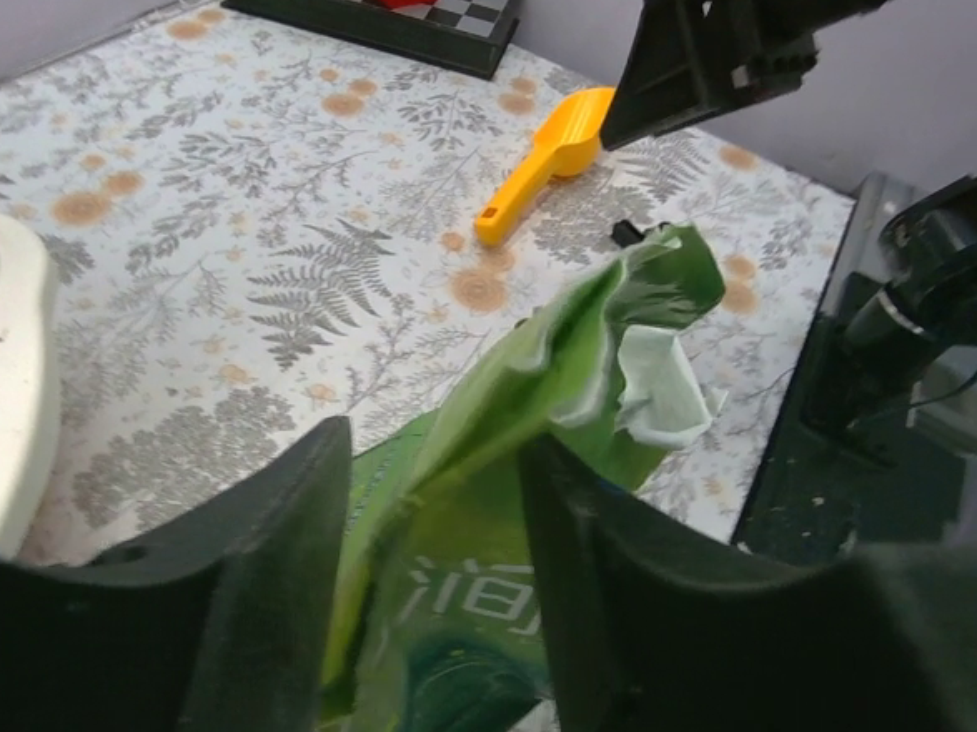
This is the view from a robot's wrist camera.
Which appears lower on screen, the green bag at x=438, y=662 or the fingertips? In the photo, the green bag at x=438, y=662 appears lower than the fingertips.
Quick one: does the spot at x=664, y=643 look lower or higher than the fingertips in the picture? The spot at x=664, y=643 is lower in the picture.
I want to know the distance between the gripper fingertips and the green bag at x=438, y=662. I'd put it at 90 millimeters.
